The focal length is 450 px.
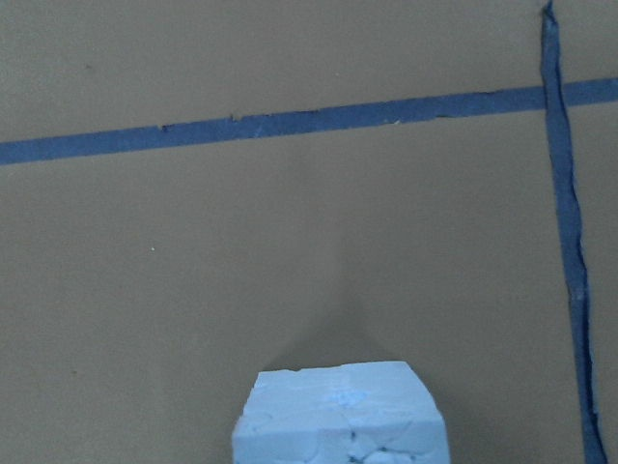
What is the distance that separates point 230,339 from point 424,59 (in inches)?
5.77

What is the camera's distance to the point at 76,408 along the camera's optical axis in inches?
7.71

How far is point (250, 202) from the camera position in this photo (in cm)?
19.5

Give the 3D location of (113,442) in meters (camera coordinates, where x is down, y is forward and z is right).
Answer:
(0.090, 0.195, -0.085)

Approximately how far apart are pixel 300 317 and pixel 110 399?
0.297 feet

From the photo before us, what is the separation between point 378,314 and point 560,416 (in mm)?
87

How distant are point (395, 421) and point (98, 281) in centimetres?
13.9

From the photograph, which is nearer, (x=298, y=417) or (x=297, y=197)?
(x=298, y=417)

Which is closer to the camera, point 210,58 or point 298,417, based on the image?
point 298,417

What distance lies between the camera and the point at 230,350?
0.194 metres

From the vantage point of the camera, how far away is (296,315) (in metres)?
0.193

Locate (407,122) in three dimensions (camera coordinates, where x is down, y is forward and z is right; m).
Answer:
(-0.048, 0.192, 0.042)

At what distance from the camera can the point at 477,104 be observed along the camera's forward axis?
19.1cm

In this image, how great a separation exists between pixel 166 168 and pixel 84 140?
3.9 centimetres

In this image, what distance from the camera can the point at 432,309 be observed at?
0.190 metres

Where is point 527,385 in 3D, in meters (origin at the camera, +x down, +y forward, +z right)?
(0.063, 0.188, 0.092)

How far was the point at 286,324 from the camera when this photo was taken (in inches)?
7.60

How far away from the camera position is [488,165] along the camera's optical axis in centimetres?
19.1

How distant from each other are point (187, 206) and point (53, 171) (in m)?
0.062

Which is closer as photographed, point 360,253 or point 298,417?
point 298,417

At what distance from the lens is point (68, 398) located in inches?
7.72
